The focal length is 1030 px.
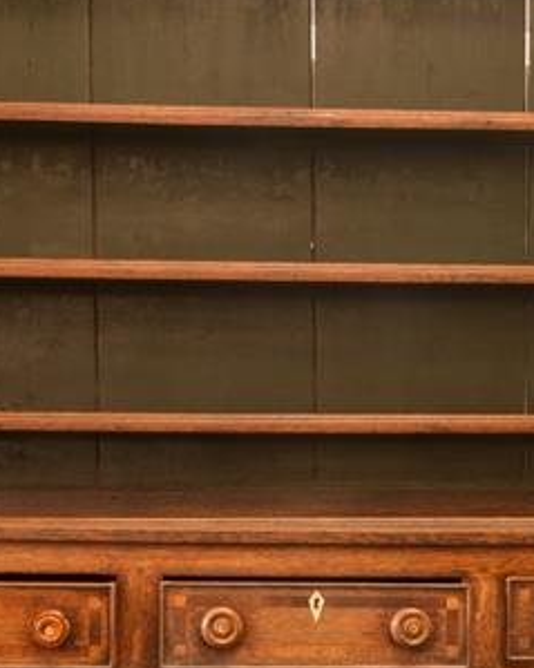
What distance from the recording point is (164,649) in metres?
1.66

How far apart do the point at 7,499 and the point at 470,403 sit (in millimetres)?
968

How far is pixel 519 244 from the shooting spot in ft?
7.12

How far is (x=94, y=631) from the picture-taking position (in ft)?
5.46

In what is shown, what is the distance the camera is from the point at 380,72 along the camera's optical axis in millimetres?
2197

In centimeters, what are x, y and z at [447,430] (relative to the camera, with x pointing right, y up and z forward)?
(34, -18, 194)

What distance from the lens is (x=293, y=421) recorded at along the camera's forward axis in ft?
6.39

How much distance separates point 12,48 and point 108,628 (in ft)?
3.94

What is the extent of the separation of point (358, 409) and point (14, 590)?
0.81 meters

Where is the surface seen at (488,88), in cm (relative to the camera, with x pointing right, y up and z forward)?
(47, 51, 220)

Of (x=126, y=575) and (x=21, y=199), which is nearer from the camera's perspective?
(x=126, y=575)

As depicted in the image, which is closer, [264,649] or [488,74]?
[264,649]

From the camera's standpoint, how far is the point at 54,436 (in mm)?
2100

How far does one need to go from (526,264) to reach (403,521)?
637 millimetres

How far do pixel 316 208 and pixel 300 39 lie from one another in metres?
0.35

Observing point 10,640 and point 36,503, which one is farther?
point 36,503

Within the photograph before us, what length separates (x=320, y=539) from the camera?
168cm

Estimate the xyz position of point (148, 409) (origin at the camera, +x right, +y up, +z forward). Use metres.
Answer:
(-0.24, -0.16, 2.13)

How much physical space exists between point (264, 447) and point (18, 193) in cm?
72

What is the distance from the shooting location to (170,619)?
166 centimetres

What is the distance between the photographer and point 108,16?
2.17 metres
